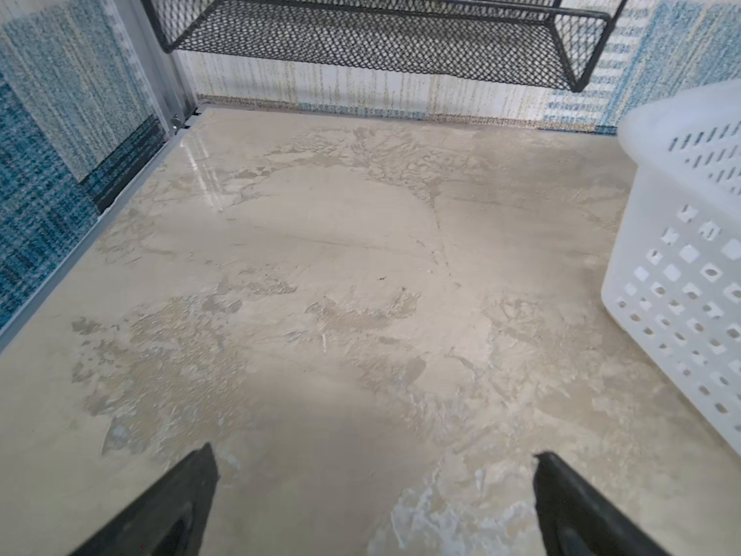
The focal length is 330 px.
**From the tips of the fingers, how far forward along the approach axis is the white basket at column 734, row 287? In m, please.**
0.058 m.

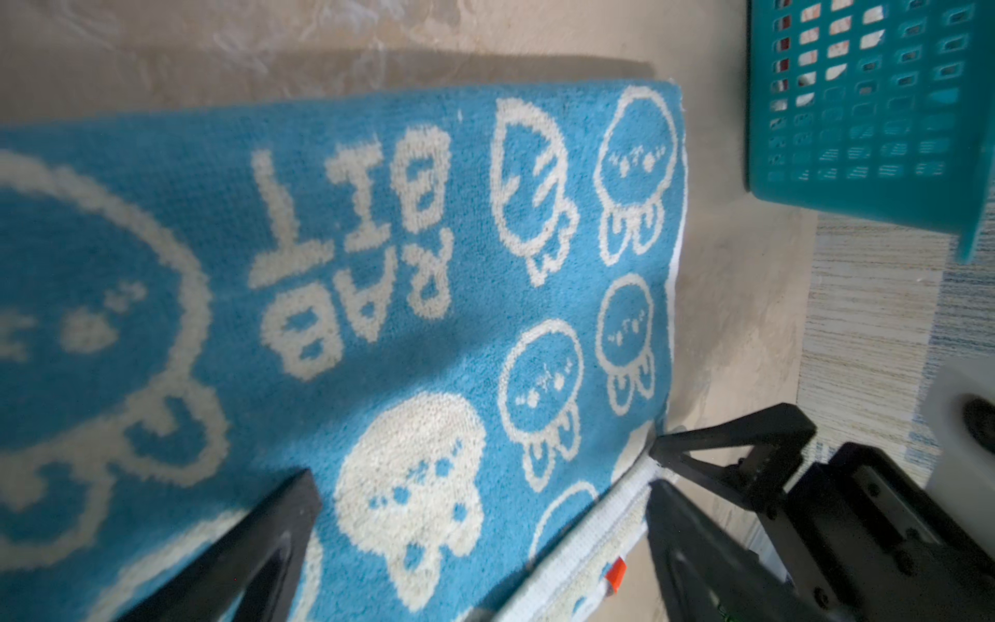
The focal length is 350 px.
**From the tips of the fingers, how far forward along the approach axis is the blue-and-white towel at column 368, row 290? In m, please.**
0.024 m.

